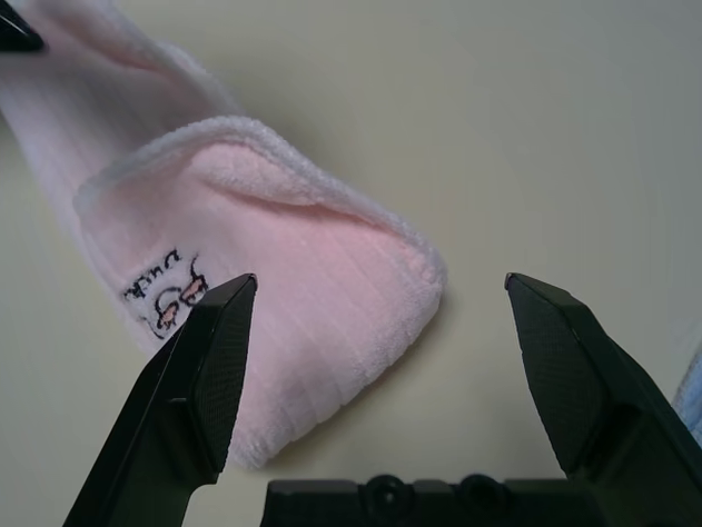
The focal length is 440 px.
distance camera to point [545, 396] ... 3.9 inches
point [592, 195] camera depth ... 9.9 inches
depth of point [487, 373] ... 8.6 inches
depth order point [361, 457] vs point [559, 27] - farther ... Point [559, 27]
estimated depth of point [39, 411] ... 8.4 inches
